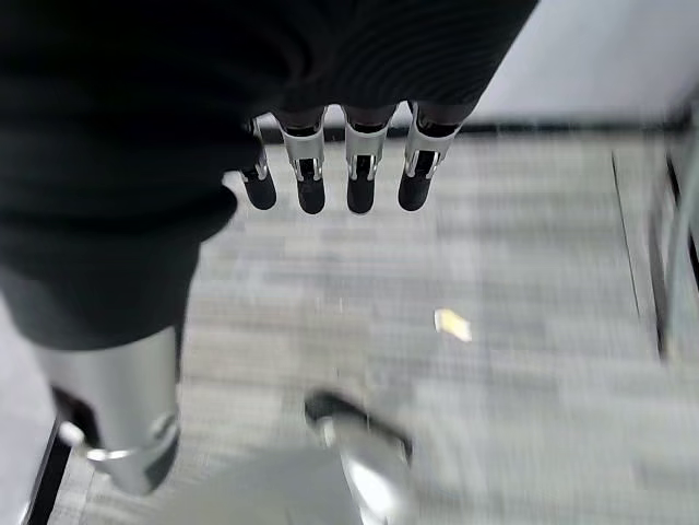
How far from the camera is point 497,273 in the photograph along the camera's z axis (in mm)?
645

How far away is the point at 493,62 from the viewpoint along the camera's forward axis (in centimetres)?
7.2

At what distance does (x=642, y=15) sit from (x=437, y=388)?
686 mm

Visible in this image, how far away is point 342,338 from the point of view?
0.664 metres

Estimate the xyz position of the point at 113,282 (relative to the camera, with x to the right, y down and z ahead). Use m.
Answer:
(-0.039, 0.001, 0.061)

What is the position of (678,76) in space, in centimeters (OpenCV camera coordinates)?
(63.3, -37.1, 60.8)

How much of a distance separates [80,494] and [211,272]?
48.8 centimetres

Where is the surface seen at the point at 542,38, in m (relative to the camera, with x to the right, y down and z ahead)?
(0.357, -0.408, 0.580)

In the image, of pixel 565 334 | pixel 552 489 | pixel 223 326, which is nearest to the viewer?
pixel 552 489

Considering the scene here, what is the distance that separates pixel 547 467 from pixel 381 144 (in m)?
0.604

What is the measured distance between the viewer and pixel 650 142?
2.180ft

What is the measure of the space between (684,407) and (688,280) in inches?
8.41

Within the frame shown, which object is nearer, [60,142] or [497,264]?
[60,142]

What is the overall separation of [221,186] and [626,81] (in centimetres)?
87.9

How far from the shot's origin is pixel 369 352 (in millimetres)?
644

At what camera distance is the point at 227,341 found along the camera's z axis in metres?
0.711

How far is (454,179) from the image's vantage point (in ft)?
2.383

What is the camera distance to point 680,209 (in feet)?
2.016

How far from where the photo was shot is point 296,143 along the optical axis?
14.0 cm

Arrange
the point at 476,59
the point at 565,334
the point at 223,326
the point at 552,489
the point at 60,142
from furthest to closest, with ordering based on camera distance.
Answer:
the point at 223,326 → the point at 565,334 → the point at 552,489 → the point at 476,59 → the point at 60,142

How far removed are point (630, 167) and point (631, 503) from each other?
1.918ft

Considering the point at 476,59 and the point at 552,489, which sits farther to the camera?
the point at 552,489
